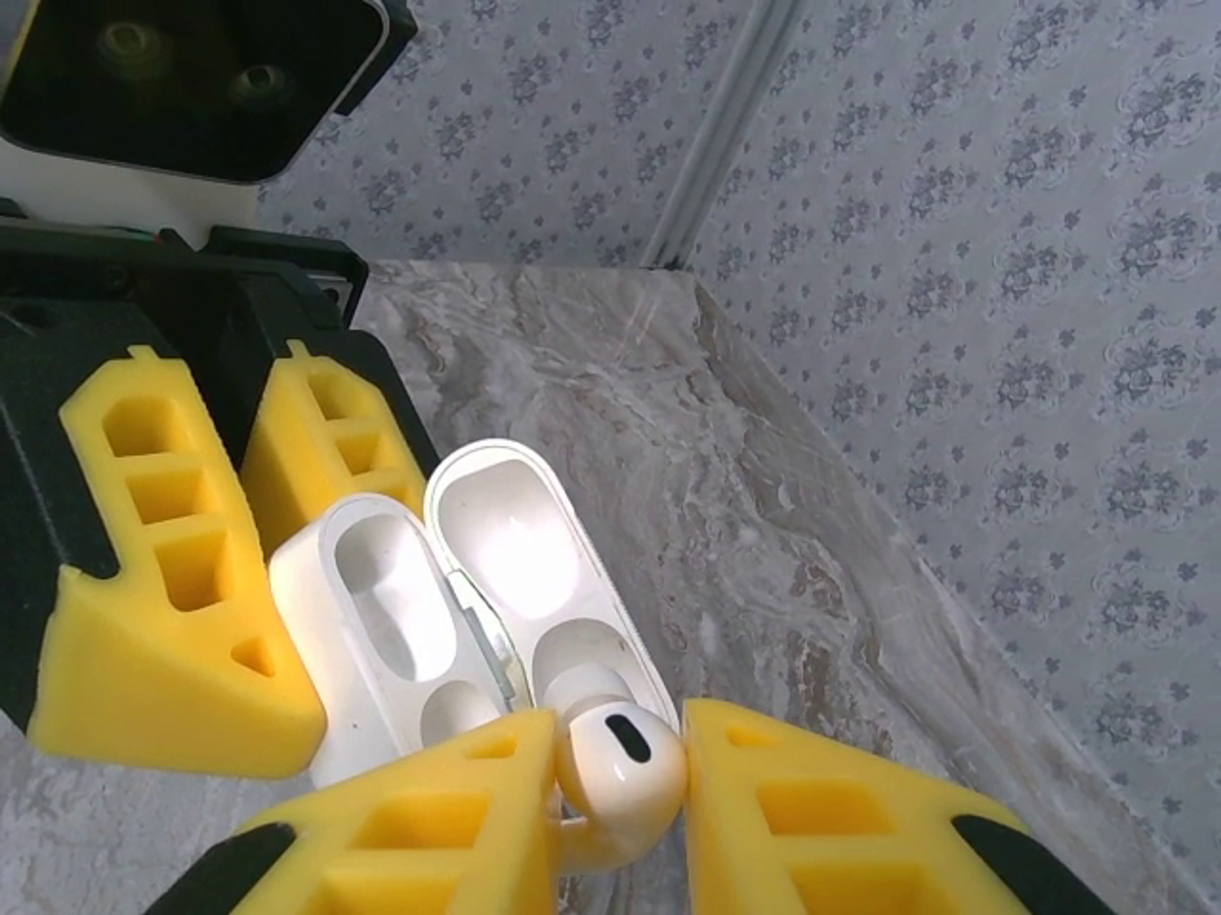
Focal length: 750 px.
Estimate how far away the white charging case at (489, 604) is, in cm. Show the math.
Physical size ≈ 4.6 cm
Opposite edges: (297, 645), (609, 579)
Size in pixels = √((609 − 297)² + (645 − 579)²) = 319 px
Depth = focal length × physical size ÷ size in pixels = 750 × 4.6 ÷ 319 = 10.8 cm
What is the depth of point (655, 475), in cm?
60.9
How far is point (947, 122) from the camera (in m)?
0.623
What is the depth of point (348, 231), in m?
0.722
